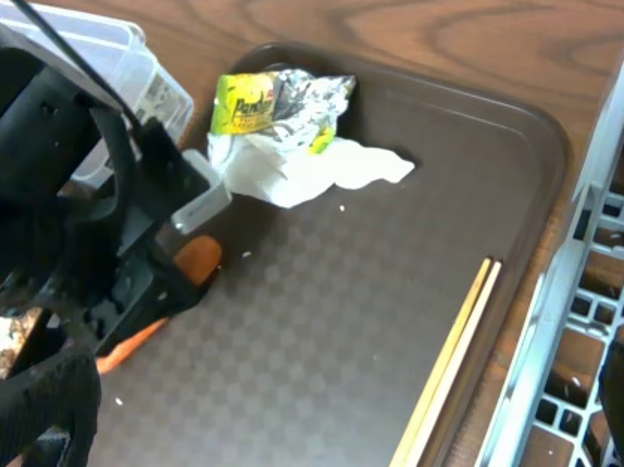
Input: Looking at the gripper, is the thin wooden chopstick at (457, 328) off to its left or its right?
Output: Right, no doubt.
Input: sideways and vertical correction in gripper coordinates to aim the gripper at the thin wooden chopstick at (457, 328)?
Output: To line the gripper up with the thin wooden chopstick at (457, 328) in its own frame, it should move 66 mm right and 134 mm down.
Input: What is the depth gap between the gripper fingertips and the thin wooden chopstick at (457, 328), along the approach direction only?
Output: The thin wooden chopstick at (457, 328) is 186 mm ahead.
